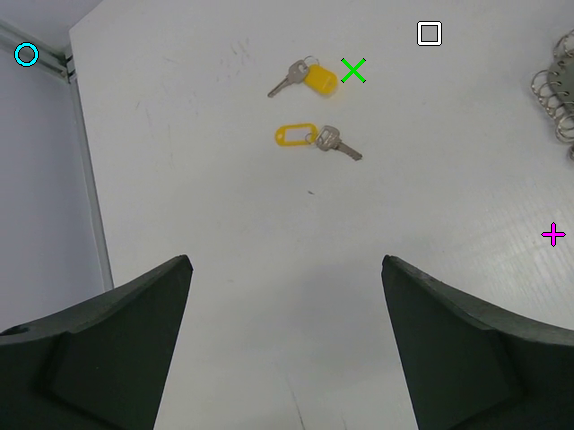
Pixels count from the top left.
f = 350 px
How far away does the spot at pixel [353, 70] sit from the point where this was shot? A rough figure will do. 0.35 m.
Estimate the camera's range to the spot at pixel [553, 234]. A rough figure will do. 0.27 m.
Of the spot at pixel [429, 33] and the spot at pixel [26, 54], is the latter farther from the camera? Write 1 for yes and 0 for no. 1
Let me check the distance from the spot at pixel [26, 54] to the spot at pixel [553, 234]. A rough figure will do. 0.74 m.
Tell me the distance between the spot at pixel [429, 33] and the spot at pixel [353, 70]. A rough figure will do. 0.08 m.
